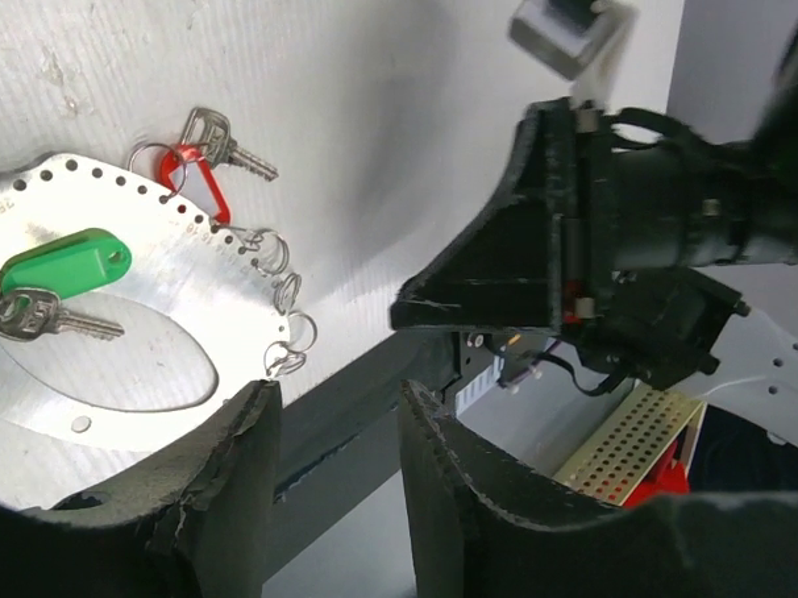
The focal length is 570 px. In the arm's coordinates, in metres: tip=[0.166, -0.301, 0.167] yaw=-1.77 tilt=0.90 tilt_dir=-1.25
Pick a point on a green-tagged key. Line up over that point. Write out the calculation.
Green-tagged key: at (82, 262)
Spot straight below the gripper: (93, 259)
Offset right in the image ≈ -0.004 m
Offset up in the image ≈ -0.001 m
Image right, in the arm's axes = (cos(yaw), sin(yaw)) = (cos(-1.77), sin(-1.77)) = (-0.198, -0.980)
Image up, in the arm's axes = (-sin(yaw), cos(yaw)) = (0.980, -0.198)
Move = offset right × image right + offset up × image up = -0.004 × (-0.198, -0.980) + (-0.001) × (0.980, -0.198) = (0.000, 0.004) m
Target = tip + move = (0.166, -0.301) + (0.000, 0.004) = (0.166, -0.297) m
Distance to move = √(0.000² + 0.004²) = 0.004 m
Lined up before moving (within 0.02 m)? 0.004 < 0.02, so yes
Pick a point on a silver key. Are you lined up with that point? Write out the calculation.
Silver key: at (221, 150)
Spot straight below the gripper: (93, 259)
Offset right in the image ≈ 0.069 m
Offset up in the image ≈ 0.032 m
Image right, in the arm's axes = (cos(yaw), sin(yaw)) = (cos(-1.77), sin(-1.77)) = (-0.198, -0.980)
Image up, in the arm's axes = (-sin(yaw), cos(yaw)) = (0.980, -0.198)
Move = offset right × image right + offset up × image up = 0.069 × (-0.198, -0.980) + 0.032 × (0.980, -0.198) = (0.018, -0.074) m
Target = tip + move = (0.166, -0.301) + (0.018, -0.074) = (0.184, -0.375) m
Distance to move = √(0.018² + (-0.074)²) = 0.076 m
Lined up (within 0.02 m)? 0.076 ≥ 0.02, so no
